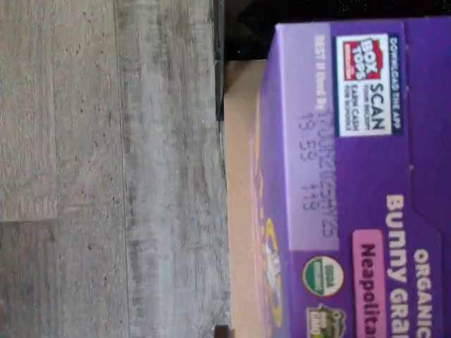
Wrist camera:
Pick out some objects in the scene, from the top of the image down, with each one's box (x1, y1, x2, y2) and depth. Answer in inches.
- purple cracker box: [252, 18, 451, 338]; 4.1 in
- brown cardboard box: [224, 61, 264, 338]; 12.1 in

